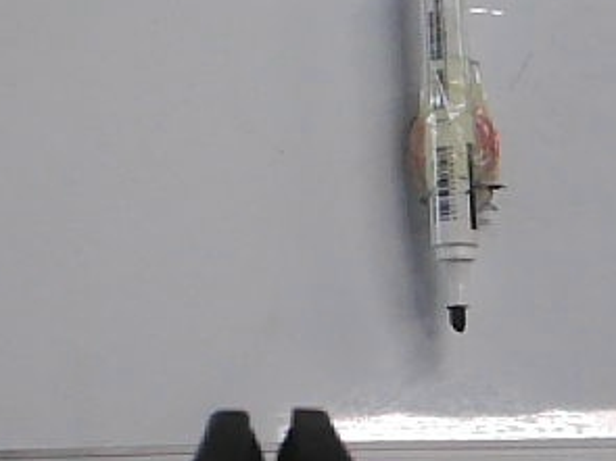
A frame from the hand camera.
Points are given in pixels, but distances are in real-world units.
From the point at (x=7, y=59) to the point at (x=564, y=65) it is 18.9 centimeters.
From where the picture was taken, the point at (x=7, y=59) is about 33.8 centimeters away.
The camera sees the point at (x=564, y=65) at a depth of 35.6 centimeters.
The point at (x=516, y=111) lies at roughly 35.0 centimeters from the camera.
